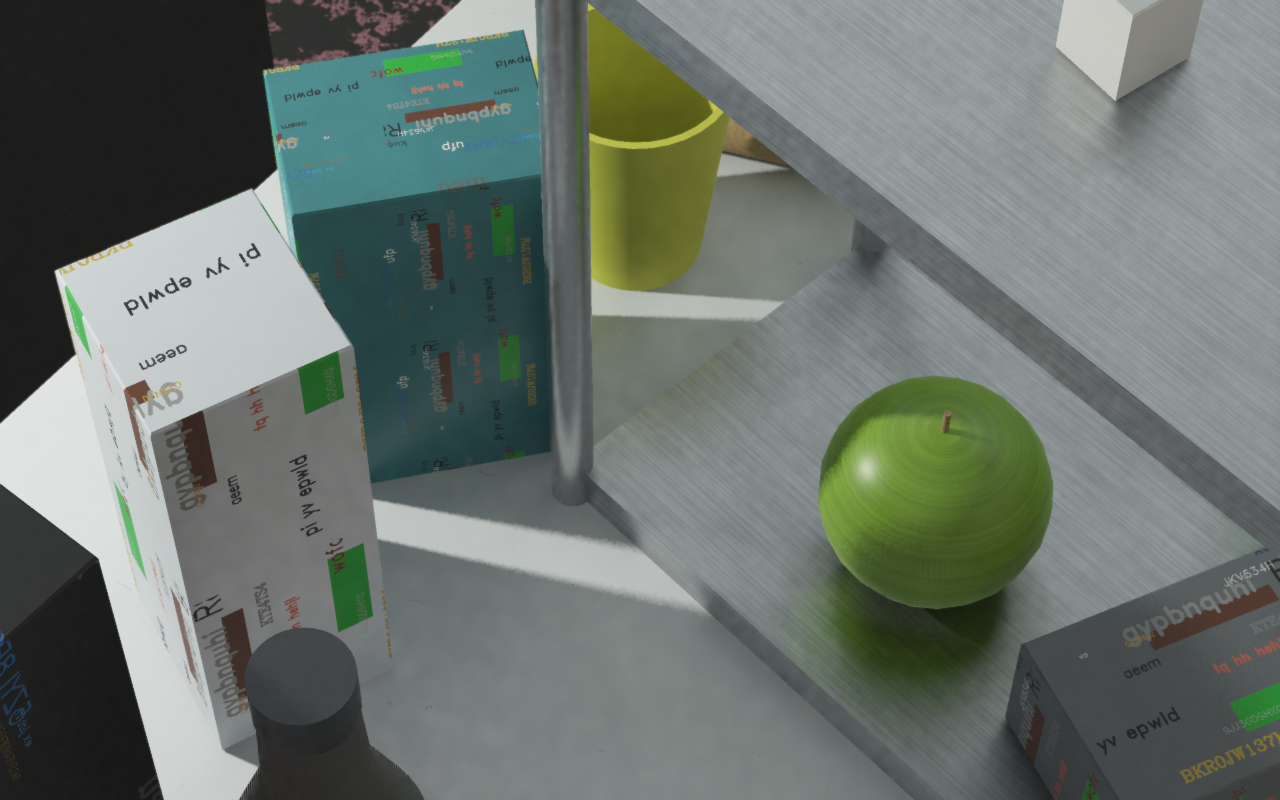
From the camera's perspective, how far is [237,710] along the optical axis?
1007 millimetres

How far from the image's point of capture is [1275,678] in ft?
3.159

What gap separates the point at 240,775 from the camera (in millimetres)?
1017

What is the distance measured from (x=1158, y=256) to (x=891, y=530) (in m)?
0.225

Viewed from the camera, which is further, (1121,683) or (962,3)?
(1121,683)

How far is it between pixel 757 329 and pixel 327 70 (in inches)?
8.27

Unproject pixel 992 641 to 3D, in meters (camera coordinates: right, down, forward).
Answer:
(0.125, 0.086, 1.030)

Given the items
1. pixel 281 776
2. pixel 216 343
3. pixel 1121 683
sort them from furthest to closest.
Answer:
pixel 1121 683 → pixel 216 343 → pixel 281 776

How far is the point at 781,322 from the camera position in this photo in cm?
111.1

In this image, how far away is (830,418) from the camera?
1.085 meters

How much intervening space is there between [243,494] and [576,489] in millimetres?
191

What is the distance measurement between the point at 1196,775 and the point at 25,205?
2.811ft

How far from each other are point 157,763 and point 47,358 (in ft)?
2.312

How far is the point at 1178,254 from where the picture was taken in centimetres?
78.5

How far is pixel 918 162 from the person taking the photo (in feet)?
2.636

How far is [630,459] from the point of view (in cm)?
107.4

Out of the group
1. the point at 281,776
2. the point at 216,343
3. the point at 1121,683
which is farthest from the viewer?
the point at 1121,683

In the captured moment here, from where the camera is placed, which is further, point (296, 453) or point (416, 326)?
point (416, 326)

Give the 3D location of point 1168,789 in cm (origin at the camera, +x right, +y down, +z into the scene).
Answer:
(17.1, 12.6, 93.9)

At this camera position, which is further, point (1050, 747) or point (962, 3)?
point (1050, 747)

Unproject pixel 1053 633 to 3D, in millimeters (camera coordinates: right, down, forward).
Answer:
(138, 78, 973)

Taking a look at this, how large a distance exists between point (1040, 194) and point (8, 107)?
2.818ft

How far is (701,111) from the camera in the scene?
1119 mm
